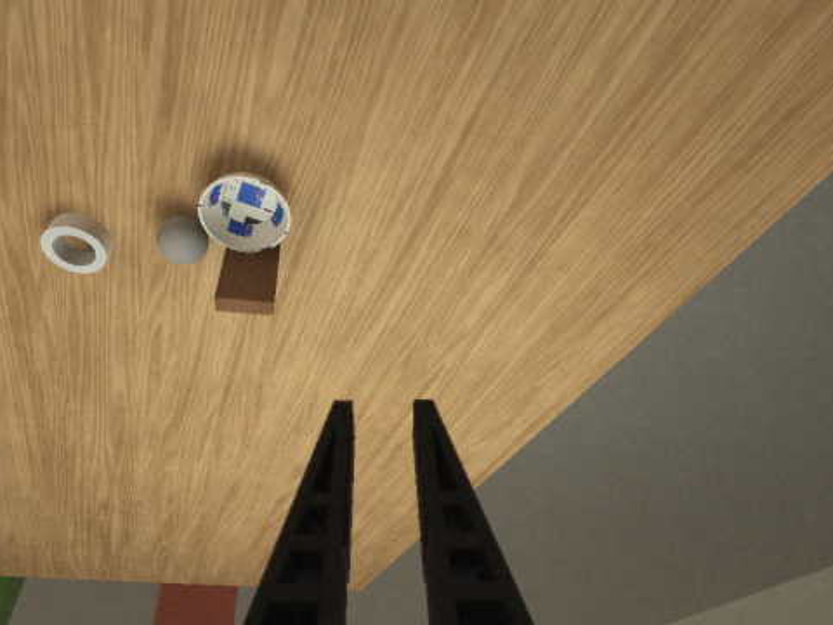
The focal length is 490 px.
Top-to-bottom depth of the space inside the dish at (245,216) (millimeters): 23
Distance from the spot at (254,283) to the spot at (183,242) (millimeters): 62
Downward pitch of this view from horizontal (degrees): 44
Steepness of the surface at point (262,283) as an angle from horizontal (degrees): 90
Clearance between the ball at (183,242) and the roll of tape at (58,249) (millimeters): 45
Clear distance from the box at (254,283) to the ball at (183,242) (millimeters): 14
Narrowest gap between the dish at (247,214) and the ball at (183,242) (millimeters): 7
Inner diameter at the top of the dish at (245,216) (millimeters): 65
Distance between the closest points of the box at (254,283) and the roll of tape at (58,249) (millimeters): 95
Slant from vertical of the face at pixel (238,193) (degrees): 90
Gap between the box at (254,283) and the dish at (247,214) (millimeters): 6
